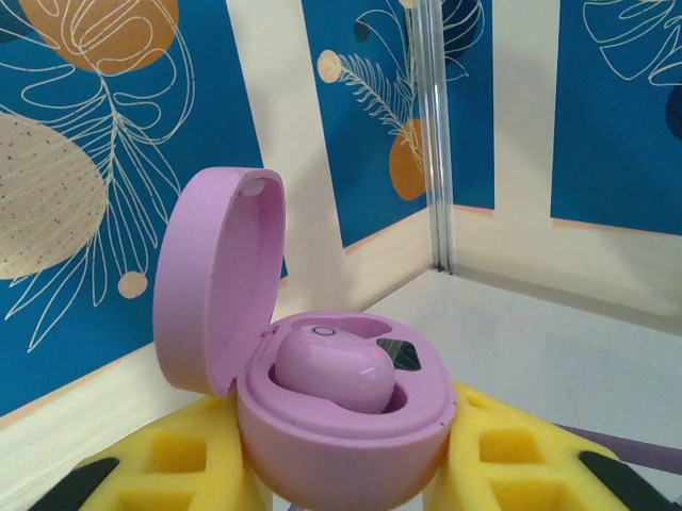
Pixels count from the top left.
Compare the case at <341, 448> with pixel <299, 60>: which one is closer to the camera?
case at <341, 448>

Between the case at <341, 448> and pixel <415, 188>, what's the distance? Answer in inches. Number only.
33.5

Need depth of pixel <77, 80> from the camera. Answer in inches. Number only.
18.0

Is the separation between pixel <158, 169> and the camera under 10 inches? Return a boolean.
false

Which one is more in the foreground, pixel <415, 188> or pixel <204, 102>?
pixel <204, 102>

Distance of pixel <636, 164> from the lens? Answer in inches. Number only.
24.8

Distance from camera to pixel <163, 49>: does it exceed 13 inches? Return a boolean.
true

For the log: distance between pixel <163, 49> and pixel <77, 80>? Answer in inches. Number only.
4.2

